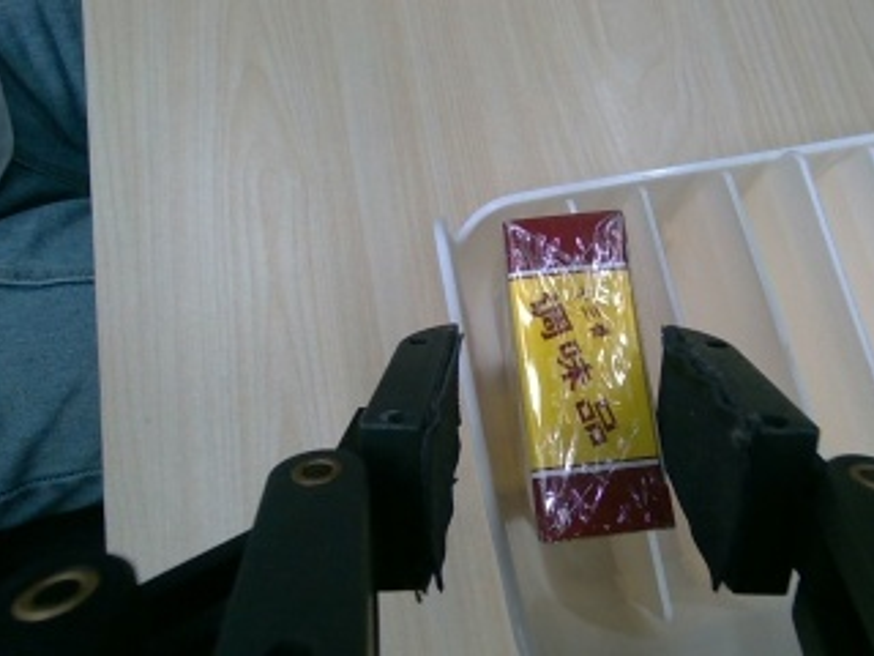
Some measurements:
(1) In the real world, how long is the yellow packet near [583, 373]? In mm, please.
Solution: Looks like 68 mm.
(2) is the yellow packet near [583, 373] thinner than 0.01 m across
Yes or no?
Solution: no
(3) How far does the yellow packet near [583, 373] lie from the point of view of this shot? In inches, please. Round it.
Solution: I'd estimate 5 in.
